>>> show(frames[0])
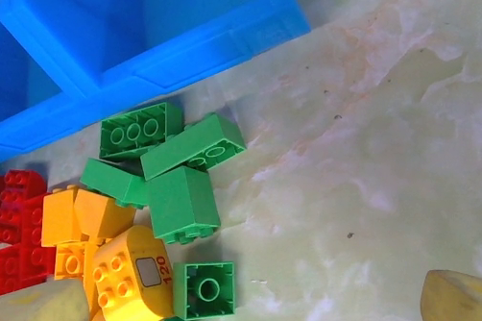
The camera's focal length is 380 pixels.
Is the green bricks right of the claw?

No

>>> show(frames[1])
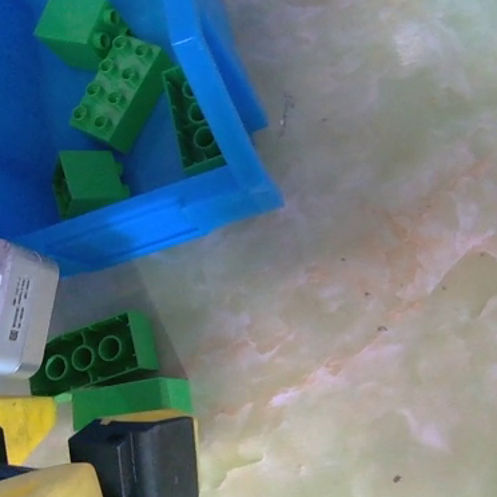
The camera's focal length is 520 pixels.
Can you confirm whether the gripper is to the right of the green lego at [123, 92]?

Yes

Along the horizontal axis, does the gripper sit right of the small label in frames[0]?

Yes

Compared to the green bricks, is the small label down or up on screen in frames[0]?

Down

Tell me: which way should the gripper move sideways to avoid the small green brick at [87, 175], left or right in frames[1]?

Right

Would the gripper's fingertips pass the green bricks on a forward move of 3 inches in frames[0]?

No

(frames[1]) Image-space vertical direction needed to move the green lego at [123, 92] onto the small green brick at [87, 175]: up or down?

Down

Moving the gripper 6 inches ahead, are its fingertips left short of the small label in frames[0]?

No

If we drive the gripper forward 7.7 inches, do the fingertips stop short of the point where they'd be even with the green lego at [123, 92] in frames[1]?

Yes

